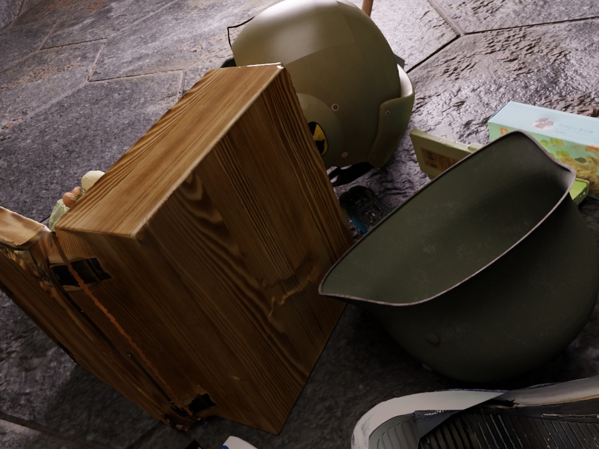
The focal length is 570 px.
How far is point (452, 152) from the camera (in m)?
0.622
